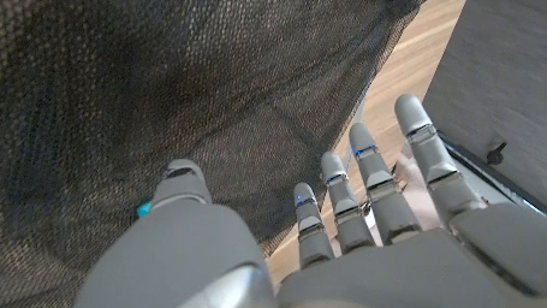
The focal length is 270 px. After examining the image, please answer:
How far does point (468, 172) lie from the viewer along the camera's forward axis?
165.4cm

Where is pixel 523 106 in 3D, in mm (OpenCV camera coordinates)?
(1411, -247, 1390)

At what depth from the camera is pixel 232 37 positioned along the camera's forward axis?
238 millimetres

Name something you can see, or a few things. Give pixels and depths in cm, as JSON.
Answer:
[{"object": "netting", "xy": [165, 100], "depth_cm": 23.5}]

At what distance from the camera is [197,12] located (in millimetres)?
212

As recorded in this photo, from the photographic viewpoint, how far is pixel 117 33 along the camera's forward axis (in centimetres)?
19.2

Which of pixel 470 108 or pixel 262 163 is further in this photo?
pixel 470 108

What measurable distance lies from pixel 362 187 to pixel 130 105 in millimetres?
560

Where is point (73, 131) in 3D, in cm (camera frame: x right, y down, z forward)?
(-14.0, -1.3, 20.9)

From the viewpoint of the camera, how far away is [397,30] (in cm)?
35.0

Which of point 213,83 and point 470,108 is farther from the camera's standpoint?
point 470,108

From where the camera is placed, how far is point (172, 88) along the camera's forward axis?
0.233m

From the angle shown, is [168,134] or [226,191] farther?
[226,191]

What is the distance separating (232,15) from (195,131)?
10.1cm

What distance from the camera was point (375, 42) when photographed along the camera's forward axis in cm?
34.1

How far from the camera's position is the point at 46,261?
256mm

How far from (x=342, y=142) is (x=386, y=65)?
0.428 ft

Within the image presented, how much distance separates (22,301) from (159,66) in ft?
0.793
